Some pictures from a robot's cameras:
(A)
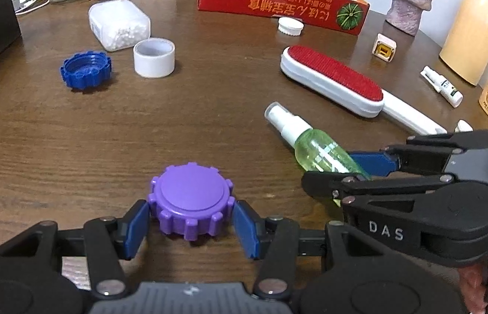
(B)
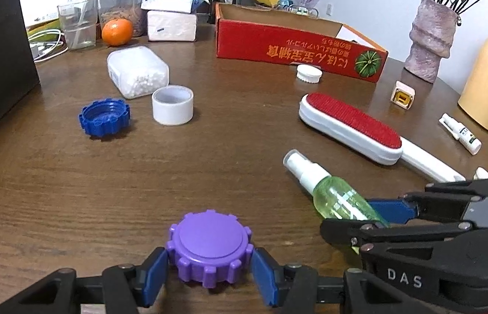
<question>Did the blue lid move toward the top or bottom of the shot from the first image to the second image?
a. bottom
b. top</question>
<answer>a</answer>
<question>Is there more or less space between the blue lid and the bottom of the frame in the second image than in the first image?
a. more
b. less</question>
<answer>b</answer>
